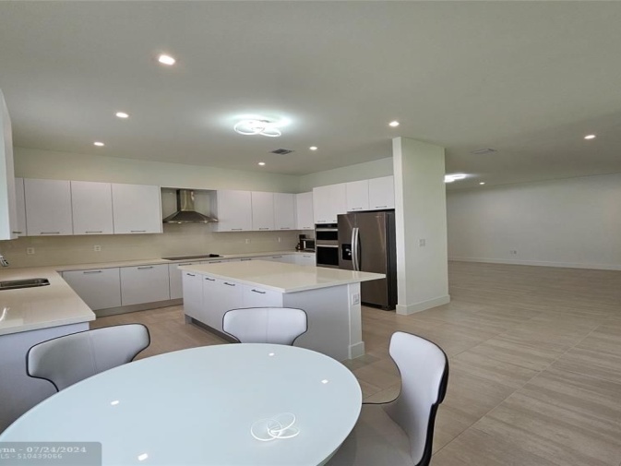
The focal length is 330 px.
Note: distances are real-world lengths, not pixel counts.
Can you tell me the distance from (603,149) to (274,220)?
20.0ft

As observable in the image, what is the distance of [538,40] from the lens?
2.13 m

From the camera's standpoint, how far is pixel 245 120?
12.3 feet

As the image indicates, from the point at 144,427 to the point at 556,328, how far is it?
4538mm

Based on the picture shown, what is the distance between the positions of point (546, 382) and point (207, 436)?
2813 mm

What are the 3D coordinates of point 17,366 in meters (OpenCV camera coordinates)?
(-1.60, 0.74, 1.95)

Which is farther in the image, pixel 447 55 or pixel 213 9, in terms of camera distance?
pixel 447 55

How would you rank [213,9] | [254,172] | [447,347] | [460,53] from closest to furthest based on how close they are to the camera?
[213,9] < [460,53] < [447,347] < [254,172]

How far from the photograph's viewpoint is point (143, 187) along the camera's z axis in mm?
5725

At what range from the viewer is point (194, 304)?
4.55m

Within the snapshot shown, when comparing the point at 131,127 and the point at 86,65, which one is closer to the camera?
the point at 86,65

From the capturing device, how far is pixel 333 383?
1286 mm

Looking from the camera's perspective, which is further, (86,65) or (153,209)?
(153,209)

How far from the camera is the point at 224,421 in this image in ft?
3.49

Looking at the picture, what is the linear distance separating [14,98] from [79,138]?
146 cm

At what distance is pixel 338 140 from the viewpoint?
185 inches

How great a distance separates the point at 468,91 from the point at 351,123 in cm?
134

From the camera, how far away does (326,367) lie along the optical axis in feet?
4.74

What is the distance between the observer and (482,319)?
171 inches

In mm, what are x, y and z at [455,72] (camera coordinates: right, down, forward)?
(1179, -1296, 2605)

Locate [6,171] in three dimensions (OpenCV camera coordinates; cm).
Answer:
(-168, -34, 198)

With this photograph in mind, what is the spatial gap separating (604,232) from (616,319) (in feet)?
18.2

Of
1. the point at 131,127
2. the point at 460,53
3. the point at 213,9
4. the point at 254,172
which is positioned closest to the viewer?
the point at 213,9
